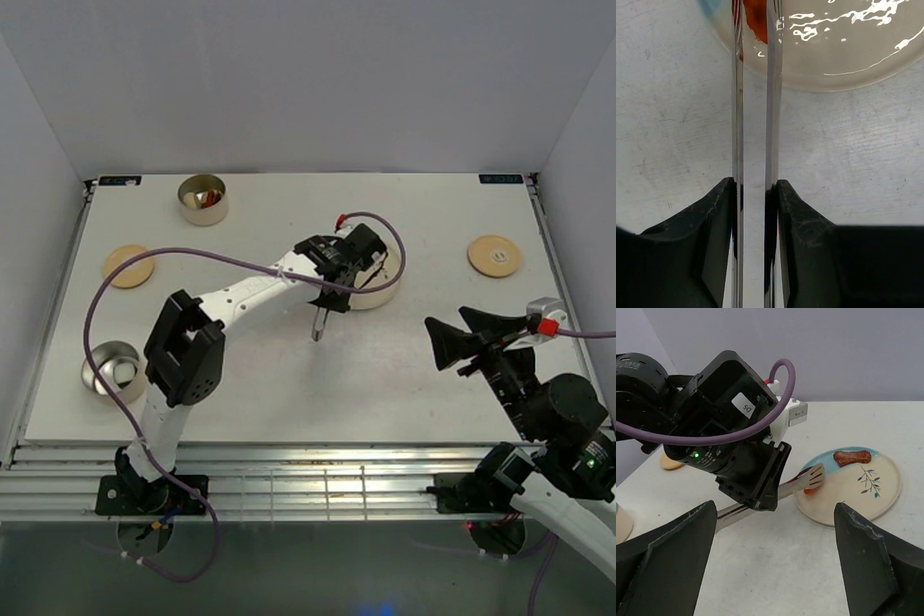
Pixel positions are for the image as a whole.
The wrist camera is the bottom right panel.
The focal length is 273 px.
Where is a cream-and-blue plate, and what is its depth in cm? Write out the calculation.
Pixel: (876, 499)
Opposite edges: (799, 492), (900, 477)
Apparent span = √((900 - 799)² + (492 - 477)²) = 102 px
True span ≈ 19.5 cm
Distance from the camera = focal length · true span / apparent span = 273 · 19.5 / 102 = 52.2 cm
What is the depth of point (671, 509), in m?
0.65
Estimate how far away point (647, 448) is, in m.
0.26
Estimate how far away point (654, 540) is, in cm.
9.1
